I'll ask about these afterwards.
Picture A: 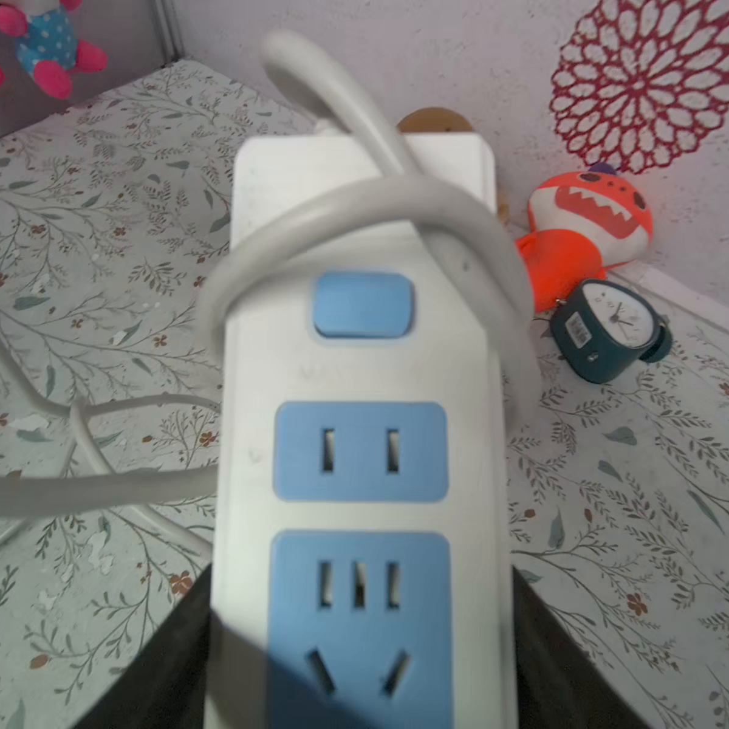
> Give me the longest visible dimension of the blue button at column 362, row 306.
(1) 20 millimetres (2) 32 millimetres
1
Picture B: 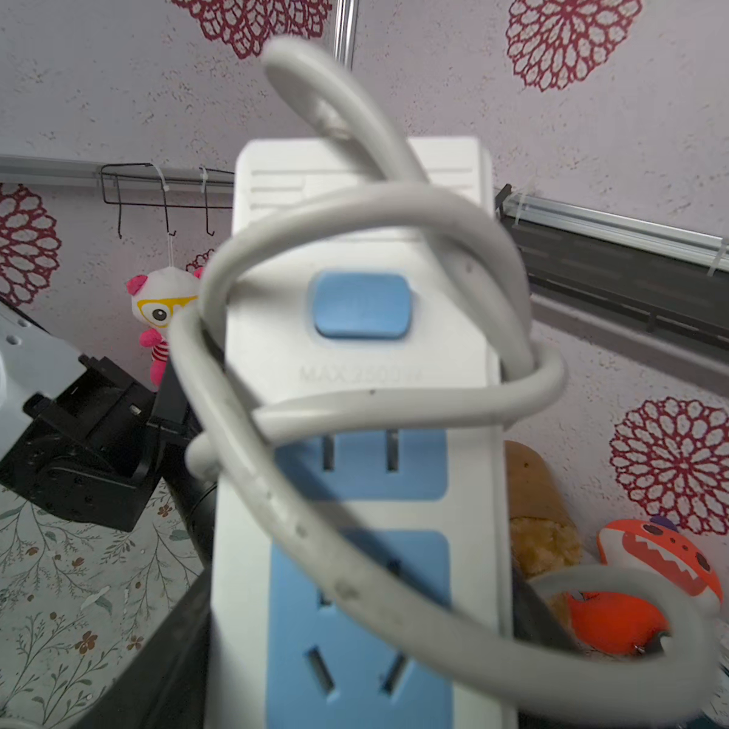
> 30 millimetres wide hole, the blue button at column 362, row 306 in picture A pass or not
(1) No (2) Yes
2
